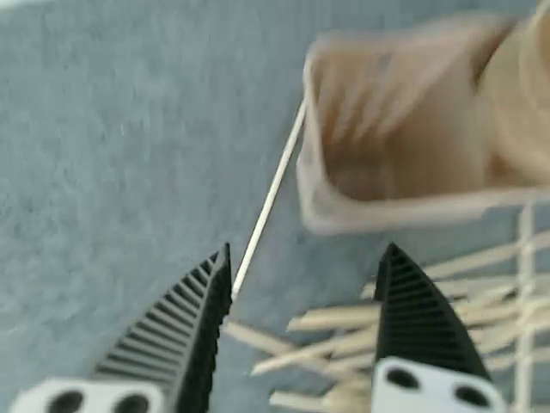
**Which one is closer to the lens, pixel (412, 225) or pixel (20, 26), in this image?**
pixel (412, 225)

**please estimate depth for pixel (26, 107)
(in centimetres) Roughly is fine.**
33 cm

**From the camera, how far is pixel (499, 346)? (in centimetres) Roughly is fine.**
28 cm

**Would you say pixel (449, 61) or pixel (99, 329) is farther from the camera?**
pixel (99, 329)

**What's the distance to pixel (75, 395) from the camera position? (in centimetres) Roughly is fine.**
7 cm

